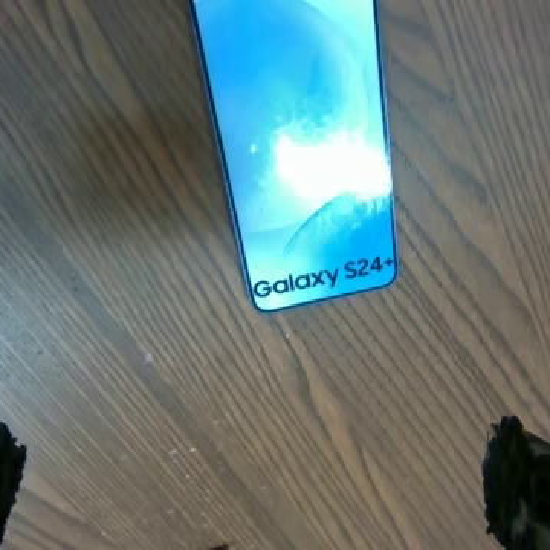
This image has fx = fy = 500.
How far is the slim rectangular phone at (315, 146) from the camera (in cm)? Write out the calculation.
True span ≈ 7.5 cm
Opposite edges: (220, 157), (387, 138)
Span in the image = sqrt((387 - 220)^2 + (157 - 138)^2) = 168 px
Distance = focal length * true span / span in the image = 500 * 7.5 / 168 = 22.3 cm
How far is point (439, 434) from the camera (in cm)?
30.3
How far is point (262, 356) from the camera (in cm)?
26.6
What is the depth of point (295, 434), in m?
0.289
